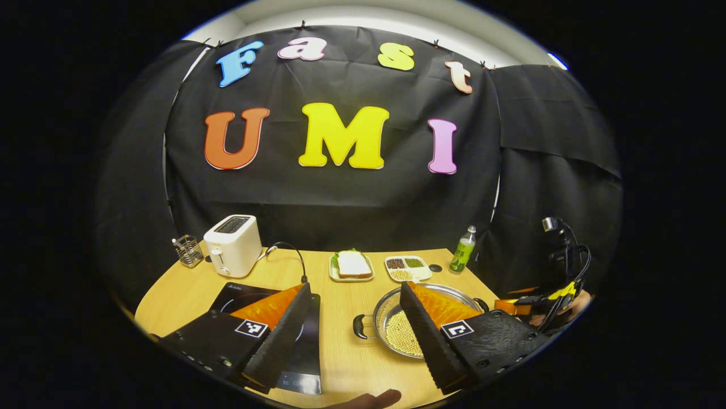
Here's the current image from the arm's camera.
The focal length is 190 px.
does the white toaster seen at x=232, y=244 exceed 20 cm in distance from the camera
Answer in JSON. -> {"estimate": true}
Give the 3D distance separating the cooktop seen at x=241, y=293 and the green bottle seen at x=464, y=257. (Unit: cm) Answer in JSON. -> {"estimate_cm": 66.5}
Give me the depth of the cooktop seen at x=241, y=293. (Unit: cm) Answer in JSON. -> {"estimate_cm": 33.0}
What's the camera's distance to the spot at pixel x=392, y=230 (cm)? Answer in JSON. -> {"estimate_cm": 78.3}
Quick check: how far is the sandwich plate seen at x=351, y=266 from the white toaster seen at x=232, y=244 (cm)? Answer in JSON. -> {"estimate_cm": 36.5}
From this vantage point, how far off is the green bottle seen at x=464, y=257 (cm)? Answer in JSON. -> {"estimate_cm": 50.9}
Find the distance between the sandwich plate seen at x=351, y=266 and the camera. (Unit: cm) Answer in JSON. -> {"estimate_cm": 54.1}
